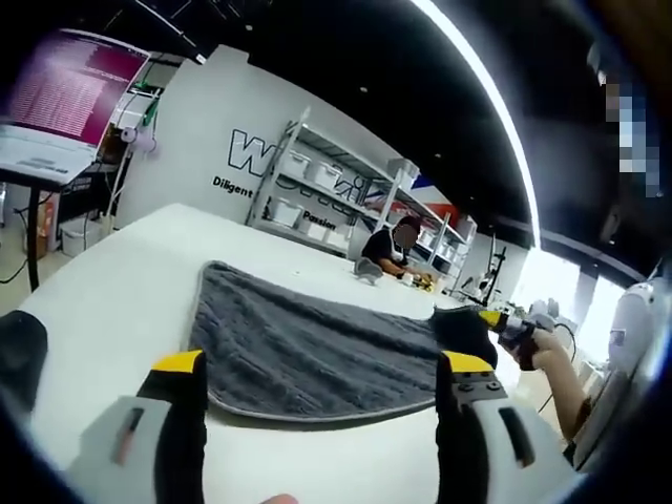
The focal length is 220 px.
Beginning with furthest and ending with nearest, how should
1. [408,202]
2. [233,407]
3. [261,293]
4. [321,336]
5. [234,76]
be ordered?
[408,202]
[234,76]
[261,293]
[321,336]
[233,407]

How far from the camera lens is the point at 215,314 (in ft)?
0.782

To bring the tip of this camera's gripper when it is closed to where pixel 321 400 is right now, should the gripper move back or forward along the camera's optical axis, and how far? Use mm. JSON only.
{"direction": "forward", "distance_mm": 59}

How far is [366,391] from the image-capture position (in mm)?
218

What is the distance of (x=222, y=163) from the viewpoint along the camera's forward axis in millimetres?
2237

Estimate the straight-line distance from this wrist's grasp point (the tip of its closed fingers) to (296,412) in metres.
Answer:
0.096

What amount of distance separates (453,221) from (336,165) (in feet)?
11.406

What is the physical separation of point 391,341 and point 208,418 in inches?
12.62

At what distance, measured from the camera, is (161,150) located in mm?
1719

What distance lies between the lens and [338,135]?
2815 millimetres

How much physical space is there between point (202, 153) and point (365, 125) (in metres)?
2.368

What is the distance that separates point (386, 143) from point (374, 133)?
0.966ft

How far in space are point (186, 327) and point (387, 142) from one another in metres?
3.734

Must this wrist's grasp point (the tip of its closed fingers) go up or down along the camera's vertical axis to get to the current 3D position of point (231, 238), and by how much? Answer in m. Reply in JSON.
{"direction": "up", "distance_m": 0.102}

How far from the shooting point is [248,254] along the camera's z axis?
23.64 inches

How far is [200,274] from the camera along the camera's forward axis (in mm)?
320

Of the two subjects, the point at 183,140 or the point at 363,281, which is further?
the point at 183,140

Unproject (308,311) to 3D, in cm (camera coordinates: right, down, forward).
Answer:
(-3.7, 9.6, 36.4)

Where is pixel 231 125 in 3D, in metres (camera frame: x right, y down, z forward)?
(-1.167, -1.527, 2.117)

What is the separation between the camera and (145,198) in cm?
181.5

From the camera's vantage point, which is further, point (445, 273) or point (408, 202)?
point (445, 273)

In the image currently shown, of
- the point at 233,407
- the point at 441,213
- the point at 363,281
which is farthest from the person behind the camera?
the point at 441,213

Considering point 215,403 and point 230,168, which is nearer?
point 215,403

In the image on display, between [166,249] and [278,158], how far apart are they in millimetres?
2345

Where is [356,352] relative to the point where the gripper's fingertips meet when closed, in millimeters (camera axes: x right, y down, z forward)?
(42, 94, 180)

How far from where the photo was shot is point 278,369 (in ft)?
0.673

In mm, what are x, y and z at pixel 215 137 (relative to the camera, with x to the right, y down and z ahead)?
(-1329, -1365, 2068)
